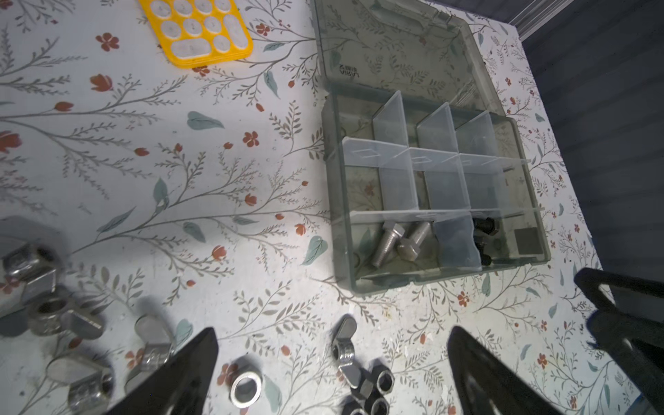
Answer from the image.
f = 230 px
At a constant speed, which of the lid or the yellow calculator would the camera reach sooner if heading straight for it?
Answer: The yellow calculator.
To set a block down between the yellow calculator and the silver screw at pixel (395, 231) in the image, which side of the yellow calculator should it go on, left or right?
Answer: Right.
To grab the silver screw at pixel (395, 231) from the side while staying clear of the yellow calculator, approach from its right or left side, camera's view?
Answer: Right.
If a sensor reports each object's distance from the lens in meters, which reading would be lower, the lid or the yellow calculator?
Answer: The yellow calculator.
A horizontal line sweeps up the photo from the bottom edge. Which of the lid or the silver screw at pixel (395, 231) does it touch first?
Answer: The silver screw.
